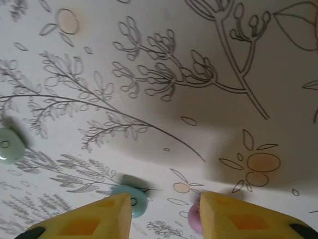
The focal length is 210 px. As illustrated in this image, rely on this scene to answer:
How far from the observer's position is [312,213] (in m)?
0.094

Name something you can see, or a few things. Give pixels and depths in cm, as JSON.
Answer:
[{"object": "floral table", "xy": [205, 56], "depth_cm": 7.1}]

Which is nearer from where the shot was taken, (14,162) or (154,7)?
(154,7)

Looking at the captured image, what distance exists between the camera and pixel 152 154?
10.2 centimetres

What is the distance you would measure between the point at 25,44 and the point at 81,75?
0.026 metres

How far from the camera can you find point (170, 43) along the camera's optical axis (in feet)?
0.235

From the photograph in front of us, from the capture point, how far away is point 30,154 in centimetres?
13.2

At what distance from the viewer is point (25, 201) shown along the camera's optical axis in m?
0.171

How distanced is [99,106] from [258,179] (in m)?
0.077

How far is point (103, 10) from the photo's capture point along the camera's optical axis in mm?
72

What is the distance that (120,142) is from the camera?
4.09 inches

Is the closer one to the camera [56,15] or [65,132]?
[56,15]

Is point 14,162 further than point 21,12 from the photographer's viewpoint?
Yes

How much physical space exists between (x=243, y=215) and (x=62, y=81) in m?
0.090

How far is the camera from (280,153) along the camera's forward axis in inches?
3.23

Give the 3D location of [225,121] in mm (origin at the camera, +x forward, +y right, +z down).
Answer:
(82, 25, 1)

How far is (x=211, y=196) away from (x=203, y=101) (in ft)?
0.123

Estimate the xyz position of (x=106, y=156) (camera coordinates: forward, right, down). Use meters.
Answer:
(0.112, -0.028, 0.020)
